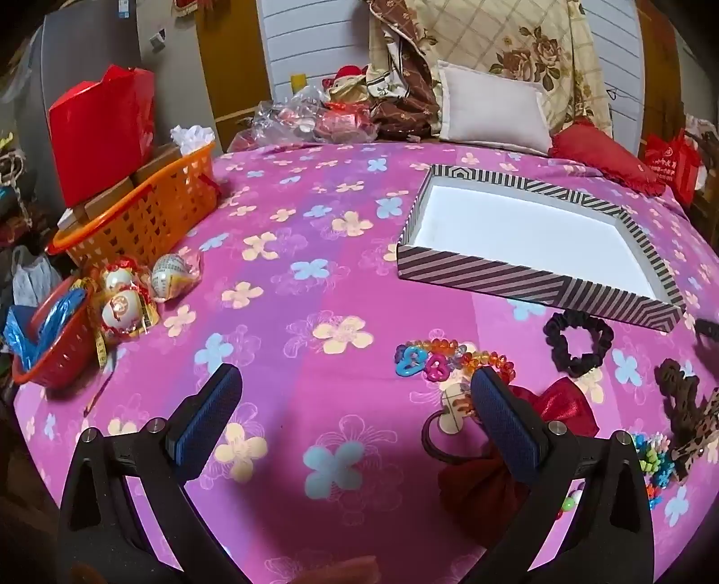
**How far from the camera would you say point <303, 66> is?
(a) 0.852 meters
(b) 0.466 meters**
a

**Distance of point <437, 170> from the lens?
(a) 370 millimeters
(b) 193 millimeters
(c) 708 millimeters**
a

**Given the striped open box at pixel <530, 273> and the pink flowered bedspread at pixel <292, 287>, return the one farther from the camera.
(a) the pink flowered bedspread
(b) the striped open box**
a

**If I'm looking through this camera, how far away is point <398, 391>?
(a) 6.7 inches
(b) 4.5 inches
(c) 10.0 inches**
a

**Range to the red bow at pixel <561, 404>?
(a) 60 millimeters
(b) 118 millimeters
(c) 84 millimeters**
b

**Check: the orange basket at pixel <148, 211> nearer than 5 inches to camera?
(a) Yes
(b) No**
b

